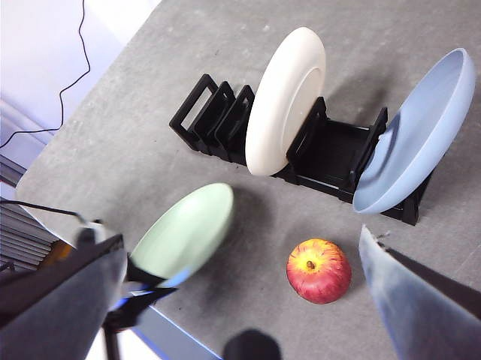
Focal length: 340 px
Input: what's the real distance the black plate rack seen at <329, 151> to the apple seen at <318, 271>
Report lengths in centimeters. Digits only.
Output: 20.7
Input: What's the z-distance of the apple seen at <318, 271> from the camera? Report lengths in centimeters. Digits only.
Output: 37.5
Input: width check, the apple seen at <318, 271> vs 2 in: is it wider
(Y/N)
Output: Y.
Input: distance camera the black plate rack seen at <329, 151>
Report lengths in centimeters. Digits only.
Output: 51.5
